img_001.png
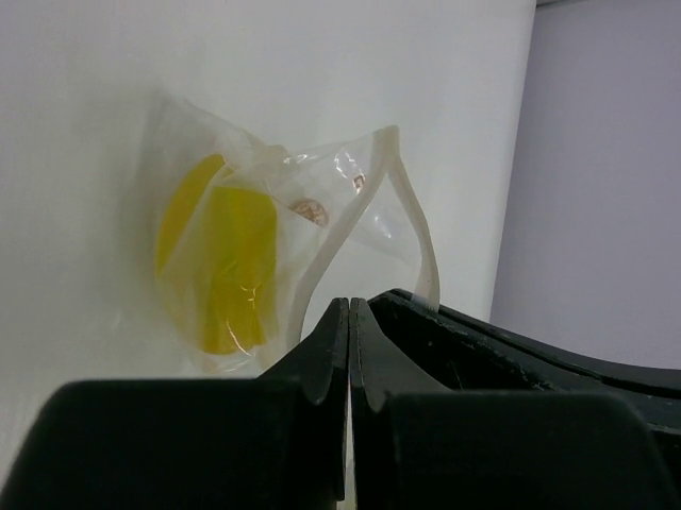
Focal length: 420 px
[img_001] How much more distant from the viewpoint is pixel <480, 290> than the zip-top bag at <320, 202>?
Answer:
Around 29.9 cm
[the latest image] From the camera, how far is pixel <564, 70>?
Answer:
Around 68.6 cm
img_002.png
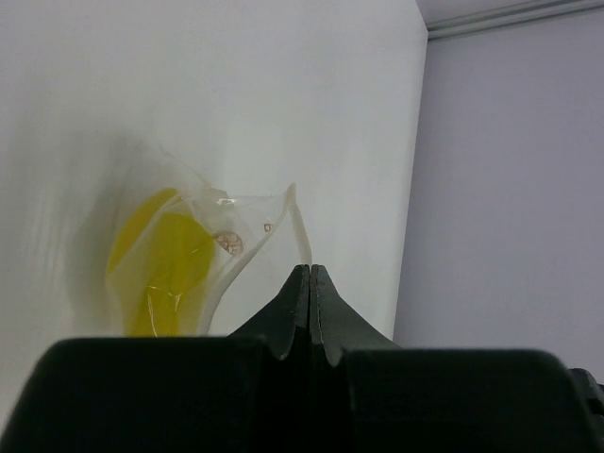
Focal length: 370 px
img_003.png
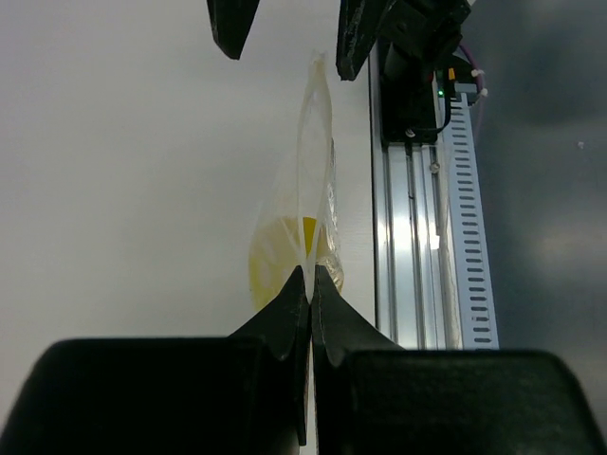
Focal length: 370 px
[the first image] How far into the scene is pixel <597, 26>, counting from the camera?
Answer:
Around 66.5 cm
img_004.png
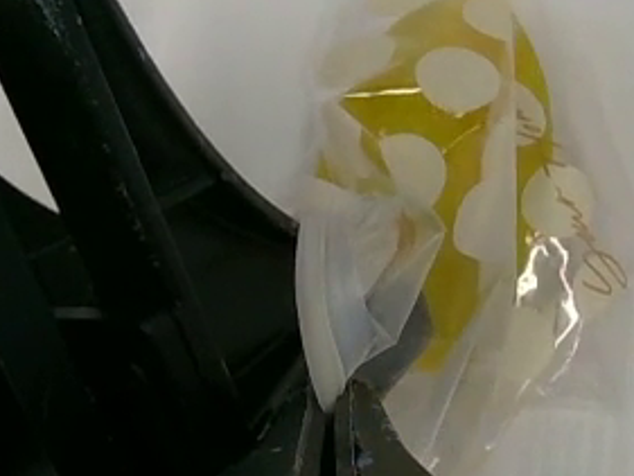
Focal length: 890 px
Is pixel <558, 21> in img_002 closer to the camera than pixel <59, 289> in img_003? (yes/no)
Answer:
No
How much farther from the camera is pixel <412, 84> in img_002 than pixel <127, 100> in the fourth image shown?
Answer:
56.8 cm
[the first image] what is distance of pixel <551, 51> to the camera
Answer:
Around 70.1 cm
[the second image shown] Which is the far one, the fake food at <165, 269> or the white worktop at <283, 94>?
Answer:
The white worktop
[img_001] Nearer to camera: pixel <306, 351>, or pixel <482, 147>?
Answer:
Pixel <306, 351>
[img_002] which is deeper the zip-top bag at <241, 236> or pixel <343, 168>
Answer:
Pixel <343, 168>
